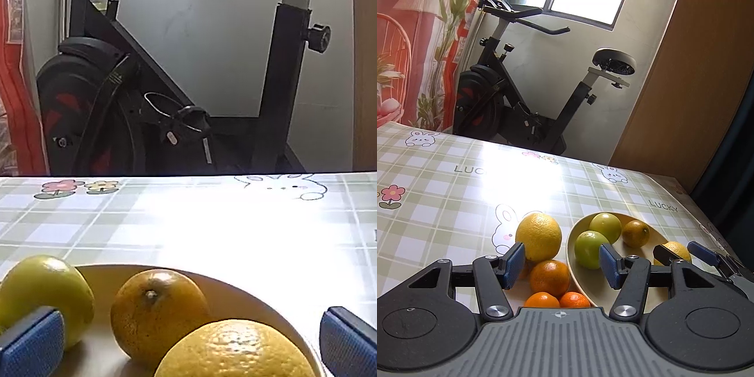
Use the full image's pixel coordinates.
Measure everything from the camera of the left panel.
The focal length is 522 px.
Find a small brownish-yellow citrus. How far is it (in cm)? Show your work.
Location: (160, 316)
Endpoints: (117, 342), (194, 282)
Size in the image = √((194 − 117)² + (342 − 282)²) = 98 px
Actual size ≈ 4.1 cm
Distance = focal length × actual size ÷ size in the image = 522 × 4.1 ÷ 98 = 21.8 cm
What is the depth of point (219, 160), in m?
1.05
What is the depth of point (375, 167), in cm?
57.4
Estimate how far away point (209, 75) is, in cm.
137.5
